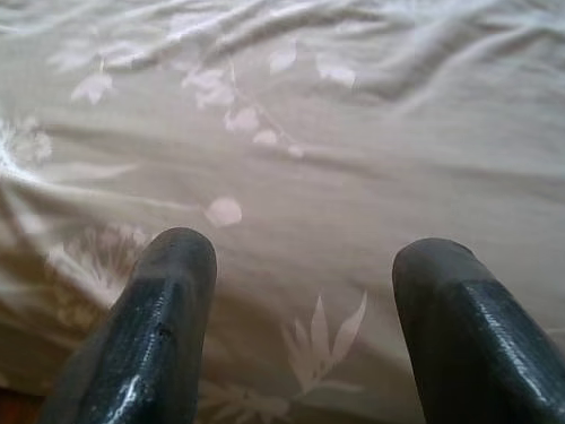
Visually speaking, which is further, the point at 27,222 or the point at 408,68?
the point at 408,68

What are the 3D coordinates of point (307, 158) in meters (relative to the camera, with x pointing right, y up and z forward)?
(0.016, 0.034, 0.300)

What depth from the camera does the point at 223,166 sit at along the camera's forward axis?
0.959ft

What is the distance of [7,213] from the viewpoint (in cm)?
27.1

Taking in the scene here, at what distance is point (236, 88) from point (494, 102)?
188 millimetres

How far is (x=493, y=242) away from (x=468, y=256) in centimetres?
21.0

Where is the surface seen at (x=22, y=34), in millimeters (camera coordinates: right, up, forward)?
(-196, 133, 340)

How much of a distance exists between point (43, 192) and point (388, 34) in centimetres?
28.1

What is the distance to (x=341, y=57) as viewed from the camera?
0.352 metres

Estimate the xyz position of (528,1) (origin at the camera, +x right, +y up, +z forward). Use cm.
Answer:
(21.4, 18.3, 40.6)

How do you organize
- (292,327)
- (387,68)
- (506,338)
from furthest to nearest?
(387,68), (292,327), (506,338)

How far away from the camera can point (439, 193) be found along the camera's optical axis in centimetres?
29.2

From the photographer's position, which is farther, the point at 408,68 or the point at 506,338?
the point at 408,68

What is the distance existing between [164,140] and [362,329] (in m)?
0.173

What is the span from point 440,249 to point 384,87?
270mm

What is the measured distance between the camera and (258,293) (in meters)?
0.261

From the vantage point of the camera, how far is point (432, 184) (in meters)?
0.295

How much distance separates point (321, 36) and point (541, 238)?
0.217 metres

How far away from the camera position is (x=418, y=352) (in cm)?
9.1

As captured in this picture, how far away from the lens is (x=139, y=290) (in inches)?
2.74

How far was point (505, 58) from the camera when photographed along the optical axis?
1.194 feet

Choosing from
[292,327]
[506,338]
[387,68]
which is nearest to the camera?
[506,338]

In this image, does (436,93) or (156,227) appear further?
(436,93)
